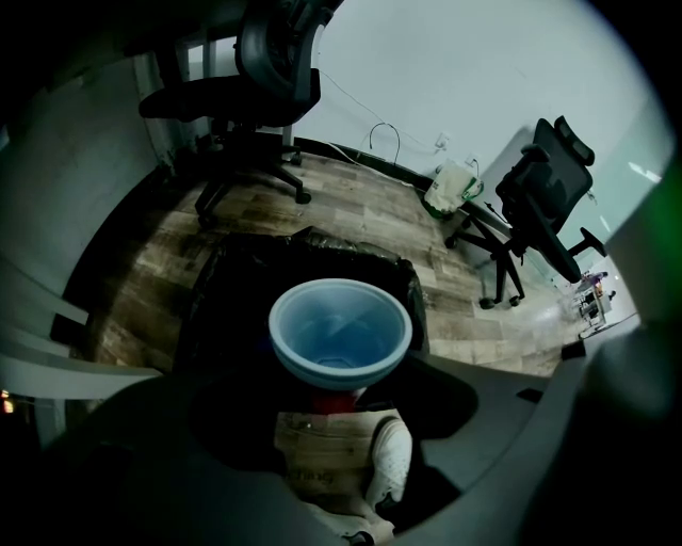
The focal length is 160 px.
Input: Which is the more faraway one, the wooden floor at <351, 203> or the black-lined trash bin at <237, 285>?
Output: The wooden floor
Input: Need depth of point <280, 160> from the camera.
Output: 0.796 m
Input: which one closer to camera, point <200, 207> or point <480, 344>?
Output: Point <200, 207>
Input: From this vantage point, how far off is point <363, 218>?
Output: 0.706 m
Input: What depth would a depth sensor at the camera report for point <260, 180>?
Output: 0.681 m
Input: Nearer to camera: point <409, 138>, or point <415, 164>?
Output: Point <409, 138>
